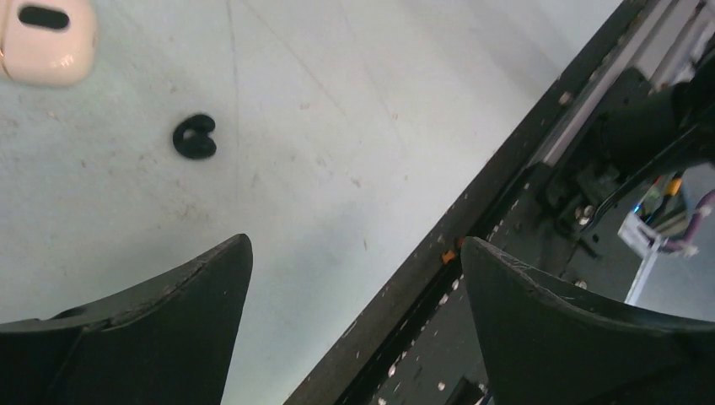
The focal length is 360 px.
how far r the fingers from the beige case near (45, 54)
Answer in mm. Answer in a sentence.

The gap from the gripper tips to the beige case is around 172 millimeters.

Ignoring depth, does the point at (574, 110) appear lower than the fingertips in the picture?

No.

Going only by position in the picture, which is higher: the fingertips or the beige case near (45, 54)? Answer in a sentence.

In the picture, the beige case near (45, 54) appears higher than the fingertips.

